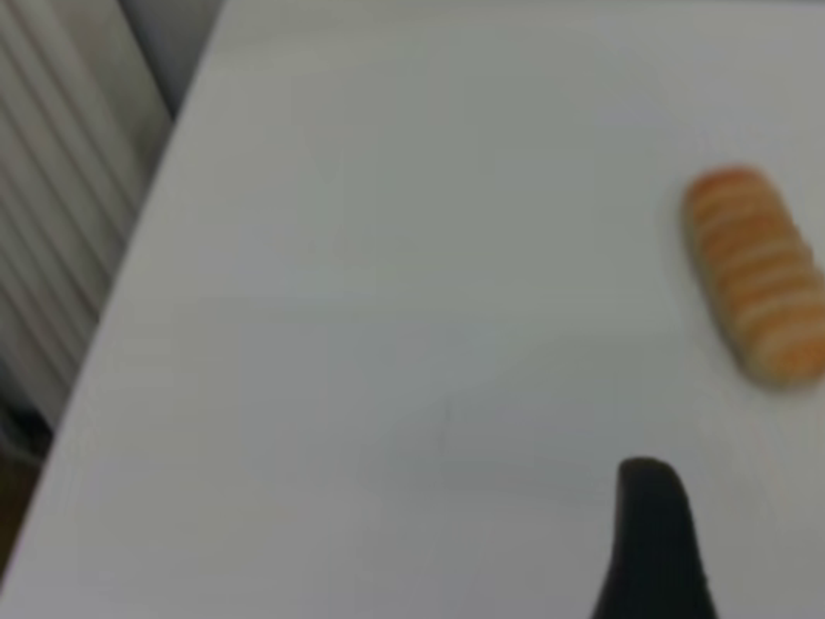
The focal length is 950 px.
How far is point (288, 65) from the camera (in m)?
0.70
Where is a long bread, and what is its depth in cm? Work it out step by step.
Pixel: (766, 274)
Edges: (709, 304), (811, 250)
Span in the image = sqrt((811 - 709)**2 + (304 - 250)**2) = 115 px
Real span ~ 6.5 cm
Distance = focal length * real span / span in the image = 950 * 6.5 / 115 = 53.7 cm
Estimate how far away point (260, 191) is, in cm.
63.0
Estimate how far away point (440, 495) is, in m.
0.51
